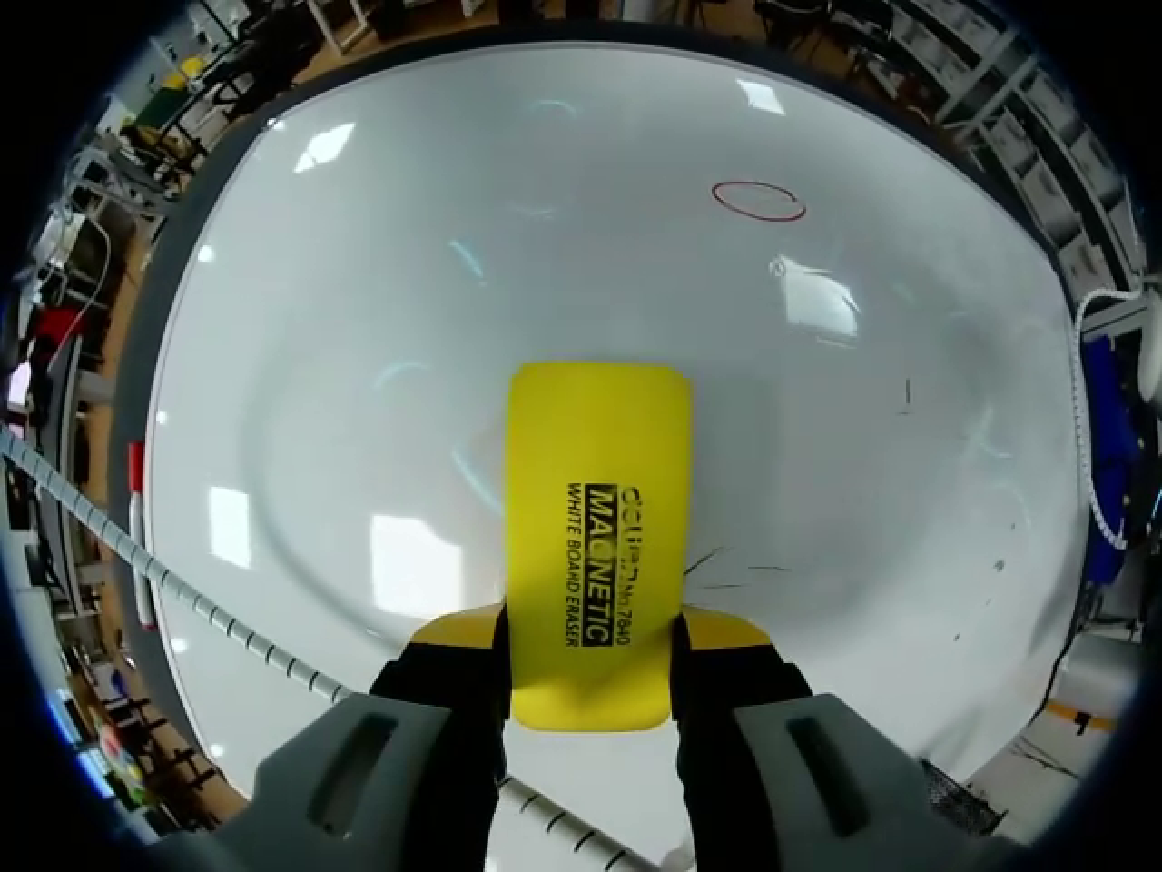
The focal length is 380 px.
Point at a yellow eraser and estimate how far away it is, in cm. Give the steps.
Location: (600, 431)
Edges: (508, 545), (684, 549)
Apparent size = √((684 - 508)² + (549 - 545)²) = 176 px
True size ≈ 4.3 cm
Distance = focal length · true size / apparent size = 380 · 4.3 / 176 = 9.3 cm
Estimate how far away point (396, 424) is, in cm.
12.7
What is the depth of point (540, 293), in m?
0.131
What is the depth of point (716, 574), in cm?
12.2
